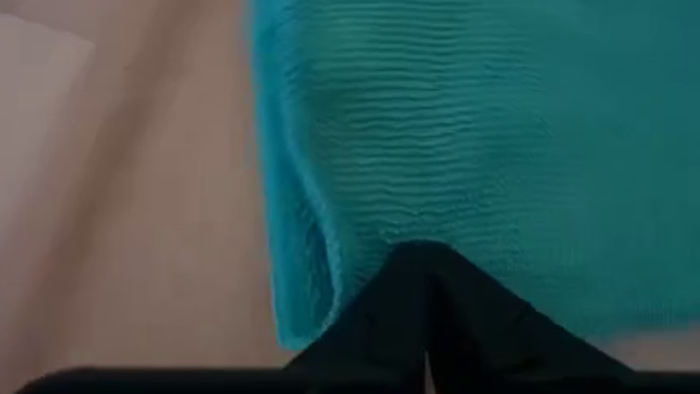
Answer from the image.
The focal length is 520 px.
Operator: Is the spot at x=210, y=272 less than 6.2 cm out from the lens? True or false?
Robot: false
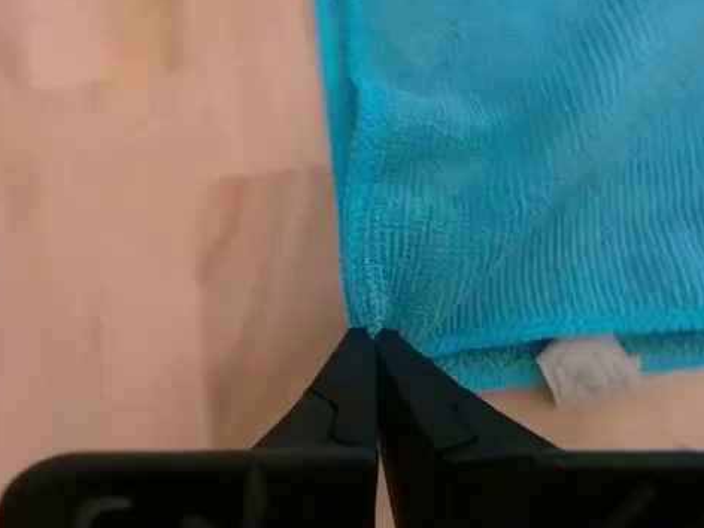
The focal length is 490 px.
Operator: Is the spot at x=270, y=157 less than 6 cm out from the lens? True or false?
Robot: false
